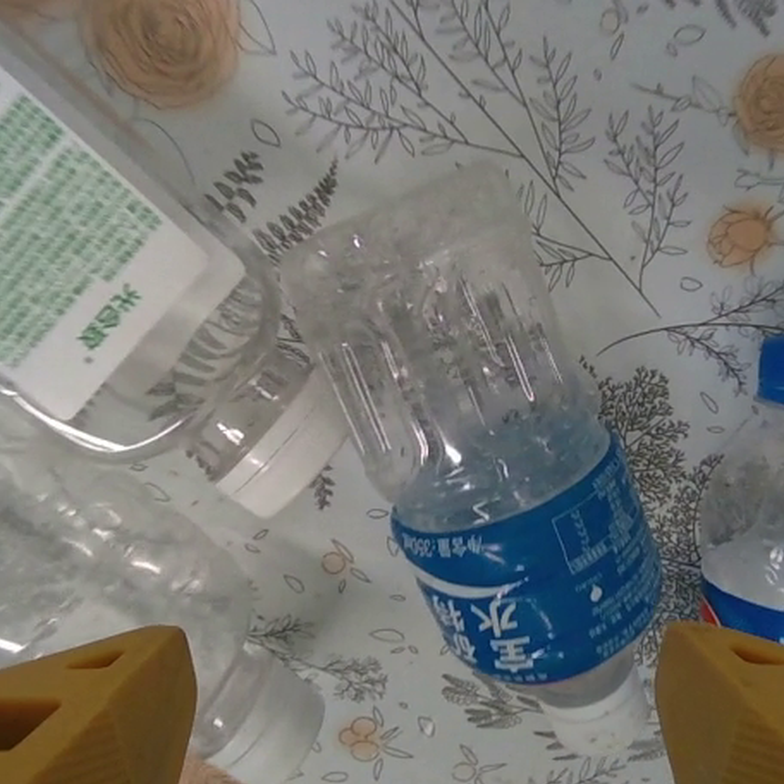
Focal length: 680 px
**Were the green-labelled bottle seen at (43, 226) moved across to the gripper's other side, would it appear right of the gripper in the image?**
Yes

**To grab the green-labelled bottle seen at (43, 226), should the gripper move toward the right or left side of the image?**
Left

